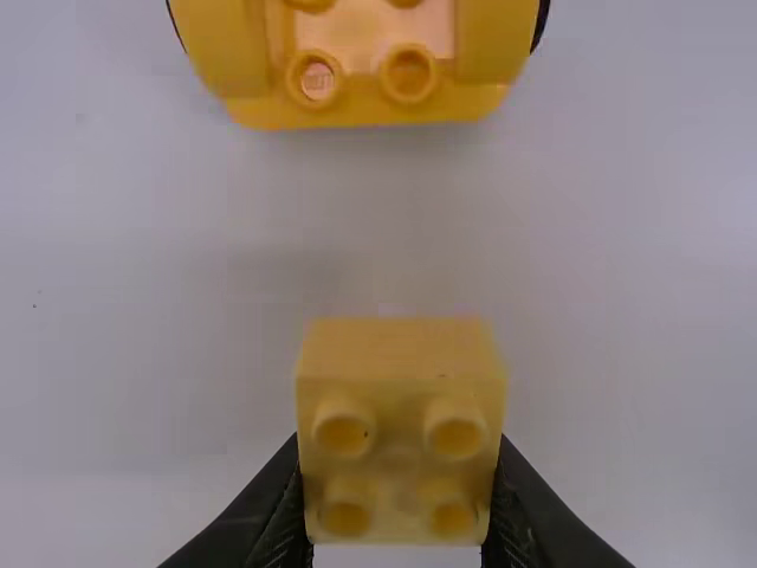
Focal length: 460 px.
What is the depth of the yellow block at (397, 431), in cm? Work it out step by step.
Physical size: about 3.4 cm
Edge pixels: (297, 431), (502, 431)
Apparent size = 502 - 297 = 205 px
Depth = focal length * physical size / apparent size = 460 * 3.4 / 205 = 7.6 cm
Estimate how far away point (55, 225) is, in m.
0.111
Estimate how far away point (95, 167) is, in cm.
10.6
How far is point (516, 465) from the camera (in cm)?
7.4
